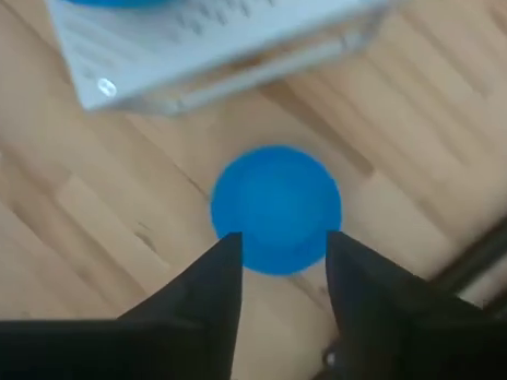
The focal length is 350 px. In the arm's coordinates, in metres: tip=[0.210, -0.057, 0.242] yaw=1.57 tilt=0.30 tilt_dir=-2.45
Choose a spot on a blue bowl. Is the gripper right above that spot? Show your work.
Blue bowl: at (275, 198)
Spot straight below the gripper: (312, 173)
Offset right in the image ≈ -0.036 m
Offset up in the image ≈ -0.026 m
Image right, in the arm's axes = (cos(yaw), sin(yaw)) = (cos(1.57), sin(1.57)) = (0.001, 1.000)
Image up, in the arm's axes = (-sin(yaw), cos(yaw)) = (-1.000, 0.001)
Move = offset right × image right + offset up × image up = -0.036 × (0.001, 1.000) + (-0.026) × (-1.000, 0.001) = (0.026, -0.036) m
Goal = tip + move = (0.210, -0.057) + (0.026, -0.036) = (0.236, -0.093) m
Distance to move = √(0.026² + (-0.036)²) = 0.044 m
Lined up (within 0.02 m)? 0.044 ≥ 0.02, so no
